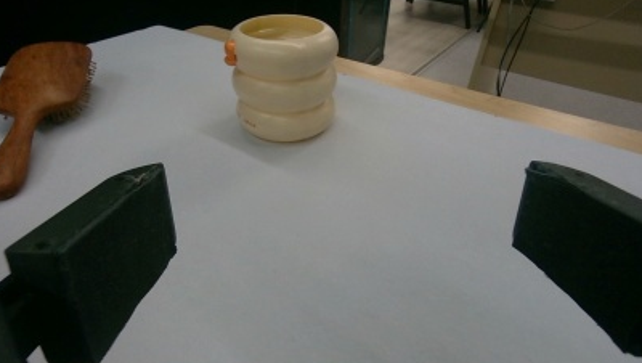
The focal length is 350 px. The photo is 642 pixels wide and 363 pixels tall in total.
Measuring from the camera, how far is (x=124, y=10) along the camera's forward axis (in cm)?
80.0

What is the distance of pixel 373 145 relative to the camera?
0.35 metres

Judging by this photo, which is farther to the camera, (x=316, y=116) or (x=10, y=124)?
(x=10, y=124)

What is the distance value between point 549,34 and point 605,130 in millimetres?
1086

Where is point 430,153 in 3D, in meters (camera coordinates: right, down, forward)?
(0.107, -0.027, 0.342)

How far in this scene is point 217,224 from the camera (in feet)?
0.87

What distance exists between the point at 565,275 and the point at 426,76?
7.778ft

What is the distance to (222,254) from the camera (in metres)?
0.24

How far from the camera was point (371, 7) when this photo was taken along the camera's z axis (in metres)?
1.84

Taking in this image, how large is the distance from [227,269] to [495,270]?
0.18m

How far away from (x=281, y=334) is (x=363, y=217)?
11.0 cm

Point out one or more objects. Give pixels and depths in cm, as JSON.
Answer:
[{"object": "hairbrush", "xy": [29, 110], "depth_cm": 33.3}, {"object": "cup", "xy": [284, 77], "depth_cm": 30.4}]

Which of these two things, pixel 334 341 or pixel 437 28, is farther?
pixel 437 28

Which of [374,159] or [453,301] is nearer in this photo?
[453,301]

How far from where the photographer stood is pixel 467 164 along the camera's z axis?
1.077 ft

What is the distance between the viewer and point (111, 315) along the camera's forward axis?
0.07 m

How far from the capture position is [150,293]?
0.22 meters

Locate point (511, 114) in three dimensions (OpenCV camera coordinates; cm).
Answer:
(24.0, -8.4, 44.1)
